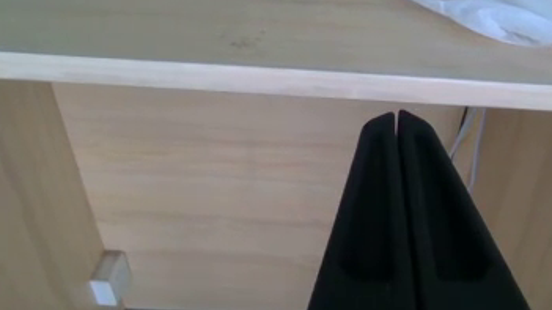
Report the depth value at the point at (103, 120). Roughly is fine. 96 cm
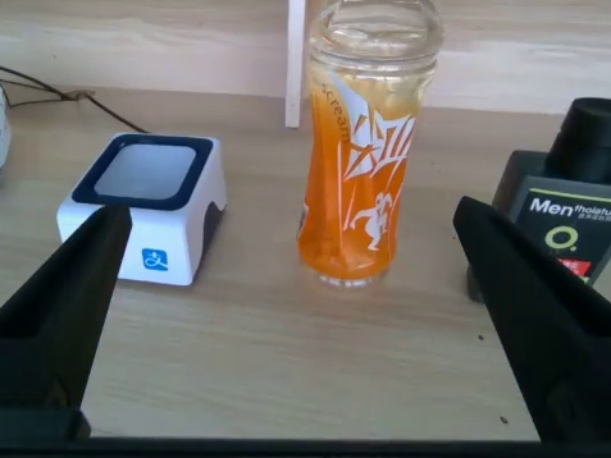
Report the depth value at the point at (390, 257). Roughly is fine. 30 cm
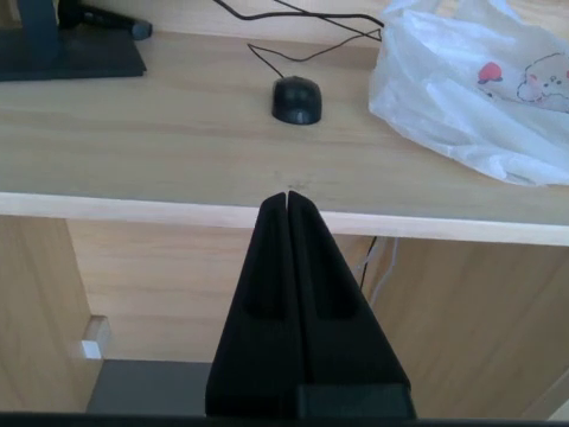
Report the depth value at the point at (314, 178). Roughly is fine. 29 cm
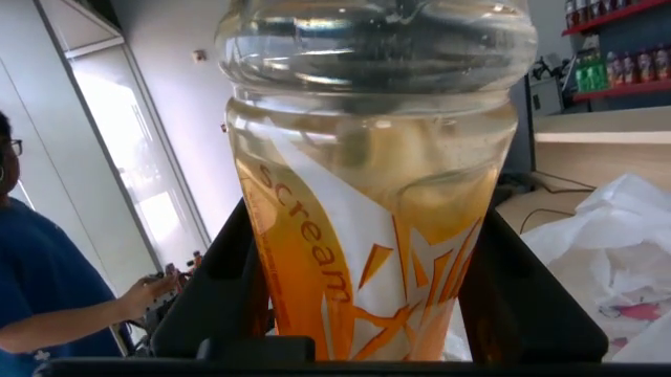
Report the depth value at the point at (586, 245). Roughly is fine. 47 cm
